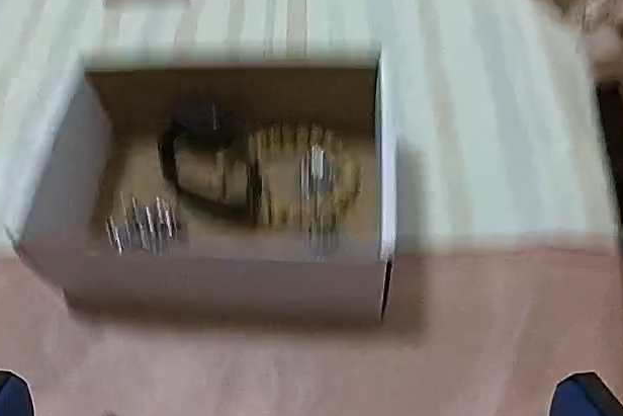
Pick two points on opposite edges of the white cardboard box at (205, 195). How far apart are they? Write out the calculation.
Actual span ≈ 14.0 cm
Endpoints: (205, 65), (205, 314)
Apparent span = 314 - 65 = 249 px
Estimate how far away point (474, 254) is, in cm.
33.6
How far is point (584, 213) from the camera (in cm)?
34.4
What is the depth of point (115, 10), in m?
0.482
